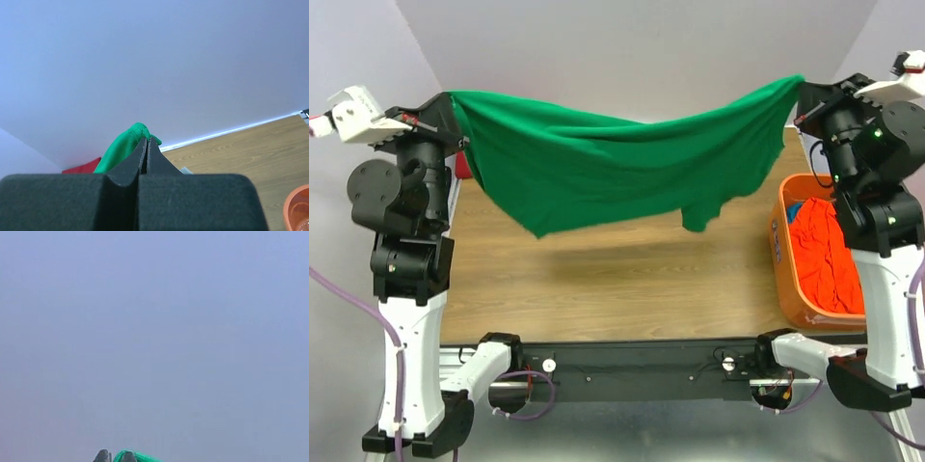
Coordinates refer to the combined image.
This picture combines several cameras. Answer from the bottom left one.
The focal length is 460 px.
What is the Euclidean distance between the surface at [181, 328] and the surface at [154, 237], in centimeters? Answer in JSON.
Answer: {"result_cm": 13.2}
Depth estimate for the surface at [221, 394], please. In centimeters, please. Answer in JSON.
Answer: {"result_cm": 71.1}
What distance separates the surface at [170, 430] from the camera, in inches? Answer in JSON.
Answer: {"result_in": 28.8}
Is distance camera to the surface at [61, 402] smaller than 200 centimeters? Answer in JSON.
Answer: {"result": true}
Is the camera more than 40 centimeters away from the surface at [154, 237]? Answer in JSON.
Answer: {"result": true}
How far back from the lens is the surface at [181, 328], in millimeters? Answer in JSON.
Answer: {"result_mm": 665}
